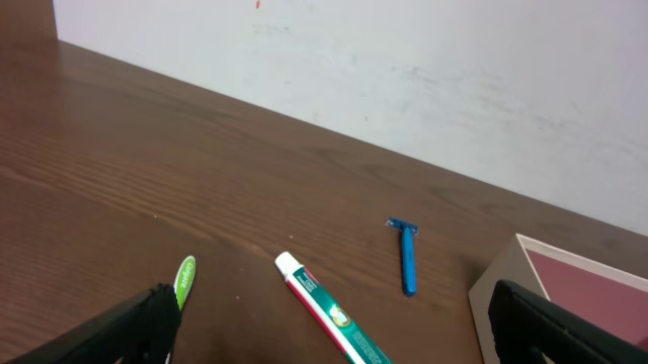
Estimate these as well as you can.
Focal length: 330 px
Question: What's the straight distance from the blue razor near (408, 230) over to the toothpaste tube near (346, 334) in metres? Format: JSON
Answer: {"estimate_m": 0.170}

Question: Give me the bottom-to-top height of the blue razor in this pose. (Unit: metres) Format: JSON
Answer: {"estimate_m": 0.019}

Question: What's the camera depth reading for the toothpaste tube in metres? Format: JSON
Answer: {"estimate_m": 0.257}

